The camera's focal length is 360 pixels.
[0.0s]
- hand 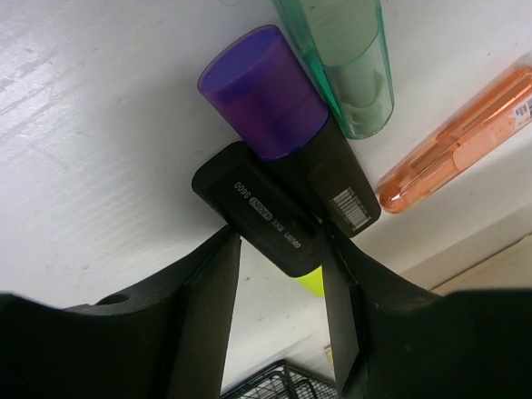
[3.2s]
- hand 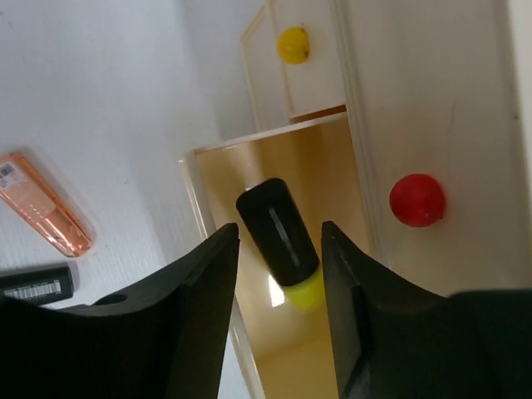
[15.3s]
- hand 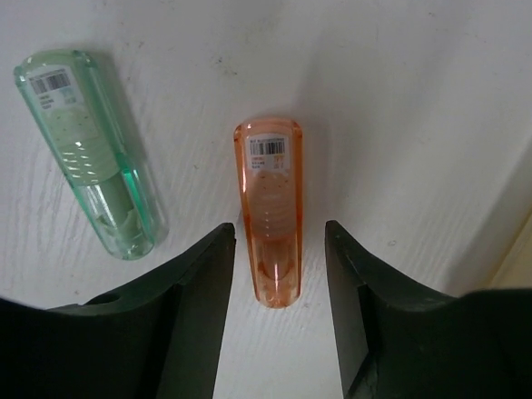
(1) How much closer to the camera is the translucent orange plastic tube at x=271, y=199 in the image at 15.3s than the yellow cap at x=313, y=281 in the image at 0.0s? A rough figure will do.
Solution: 0.03 m
